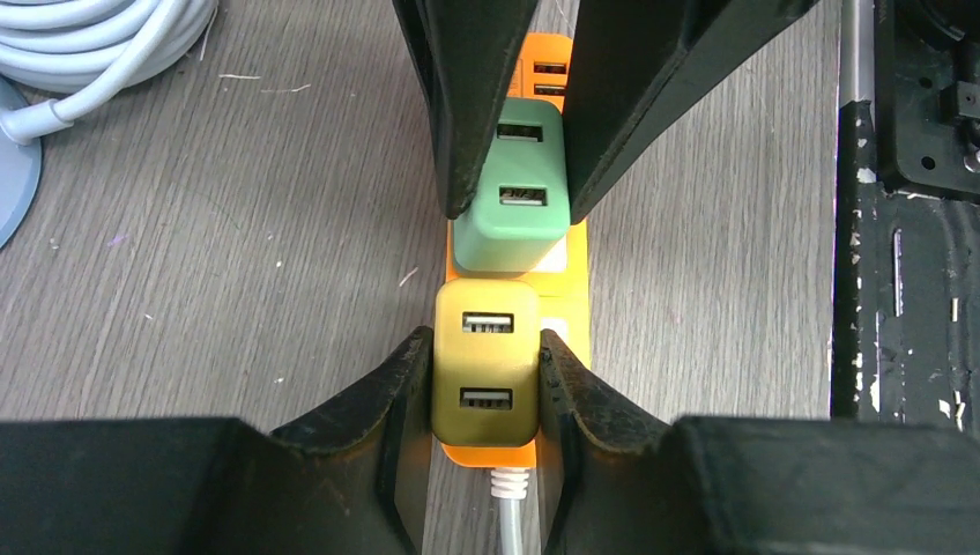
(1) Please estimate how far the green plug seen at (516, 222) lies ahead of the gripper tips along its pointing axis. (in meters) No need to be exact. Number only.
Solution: 0.01
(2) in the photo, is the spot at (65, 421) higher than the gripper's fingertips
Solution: no
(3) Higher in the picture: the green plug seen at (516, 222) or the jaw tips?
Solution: the green plug seen at (516, 222)
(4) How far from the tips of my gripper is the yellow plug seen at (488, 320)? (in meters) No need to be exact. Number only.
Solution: 0.03
